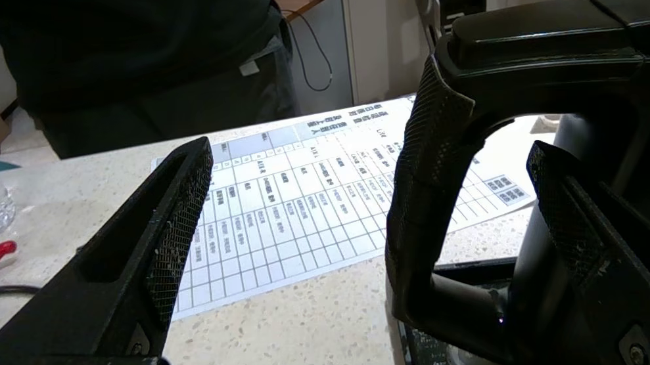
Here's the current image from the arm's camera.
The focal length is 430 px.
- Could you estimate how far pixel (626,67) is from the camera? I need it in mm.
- About 94 millimetres
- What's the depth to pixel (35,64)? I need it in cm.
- About 46.0 centimetres
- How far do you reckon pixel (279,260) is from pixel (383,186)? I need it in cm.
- About 10.9 centimetres
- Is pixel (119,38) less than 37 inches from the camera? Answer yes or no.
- Yes
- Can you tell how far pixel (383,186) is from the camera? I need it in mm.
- About 357 millimetres
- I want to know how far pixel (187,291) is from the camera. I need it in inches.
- About 11.5 inches
